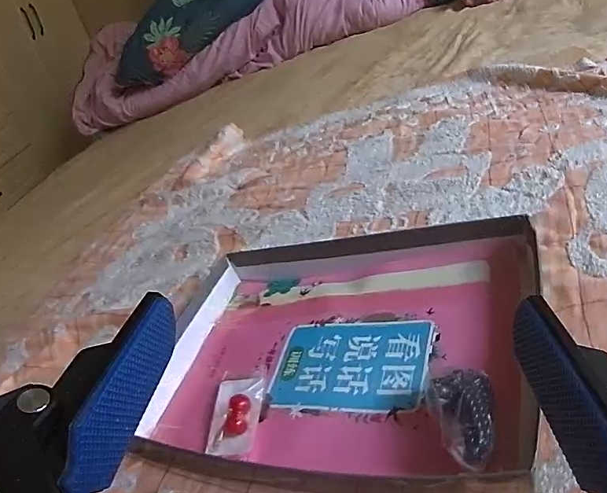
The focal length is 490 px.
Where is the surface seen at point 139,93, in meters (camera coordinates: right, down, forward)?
(-0.597, -0.529, 1.597)

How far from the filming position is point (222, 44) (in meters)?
1.492

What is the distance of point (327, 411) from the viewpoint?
0.329 metres

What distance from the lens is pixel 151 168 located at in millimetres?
1056

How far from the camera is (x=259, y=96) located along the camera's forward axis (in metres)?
1.201

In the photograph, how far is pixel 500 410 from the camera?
0.274 metres

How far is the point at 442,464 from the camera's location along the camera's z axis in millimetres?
260

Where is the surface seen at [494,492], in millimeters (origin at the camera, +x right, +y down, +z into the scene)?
(96, 135, 218)

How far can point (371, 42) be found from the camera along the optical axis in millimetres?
1267

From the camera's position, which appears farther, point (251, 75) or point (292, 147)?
point (251, 75)

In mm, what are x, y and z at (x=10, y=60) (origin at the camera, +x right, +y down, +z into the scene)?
(-1669, -954, 2191)

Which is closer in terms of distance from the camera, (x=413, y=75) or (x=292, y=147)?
(x=292, y=147)

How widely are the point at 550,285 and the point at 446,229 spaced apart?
0.333 feet

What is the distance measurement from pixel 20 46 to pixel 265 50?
174.0 cm

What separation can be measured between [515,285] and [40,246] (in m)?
0.915

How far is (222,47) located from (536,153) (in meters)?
1.273

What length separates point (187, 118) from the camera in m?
1.344

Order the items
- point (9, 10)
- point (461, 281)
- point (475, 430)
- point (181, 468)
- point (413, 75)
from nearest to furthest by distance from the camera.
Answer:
point (475, 430), point (181, 468), point (461, 281), point (413, 75), point (9, 10)

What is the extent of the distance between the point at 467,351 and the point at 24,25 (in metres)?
2.917

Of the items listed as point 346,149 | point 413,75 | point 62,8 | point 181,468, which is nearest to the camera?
point 181,468

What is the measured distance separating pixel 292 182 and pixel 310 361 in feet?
1.135

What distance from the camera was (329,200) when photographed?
22.74 inches

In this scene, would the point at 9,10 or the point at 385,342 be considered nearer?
the point at 385,342
